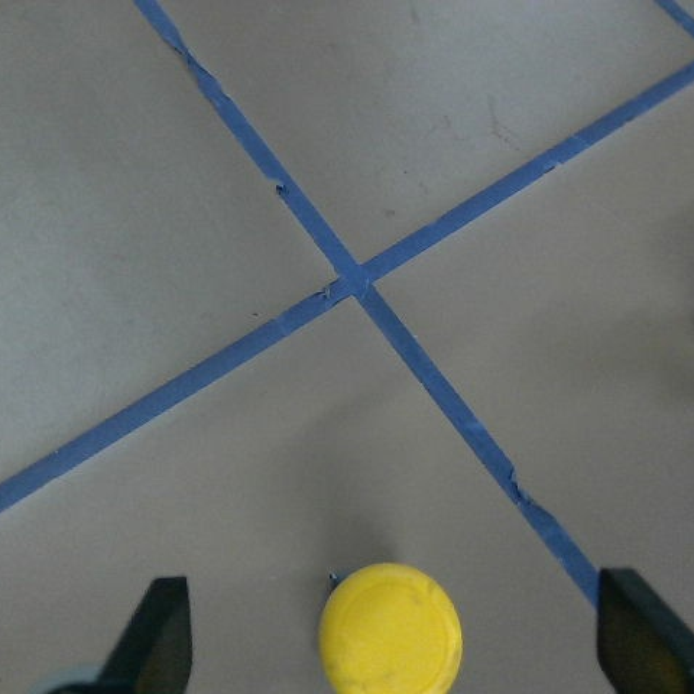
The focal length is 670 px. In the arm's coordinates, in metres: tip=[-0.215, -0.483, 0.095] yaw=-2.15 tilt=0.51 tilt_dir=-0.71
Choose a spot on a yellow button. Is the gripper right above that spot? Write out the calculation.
Yellow button: at (409, 606)
Where the gripper would land: (363, 605)
Gap right in the picture ~ 0.016 m
Gap up in the picture ~ 0.000 m
Picture right, in the arm's axes = (cos(yaw), sin(yaw)) = (cos(-2.15), sin(-2.15)) = (-0.547, -0.837)
Picture up, in the arm's axes = (-sin(yaw), cos(yaw)) = (0.837, -0.547)
Move = gap right * picture right + gap up * picture up = 0.016 * (-0.547, -0.837) + 0.000 * (0.837, -0.547) = (-0.009, -0.013) m
New position = tip + move = (-0.215, -0.483) + (-0.009, -0.013) = (-0.224, -0.496) m
Distance to move = sqrt((-0.009)**2 + (-0.013)**2) = 0.016 m
Lined up (within 0.02 m)? 0.016 < 0.02, so yes
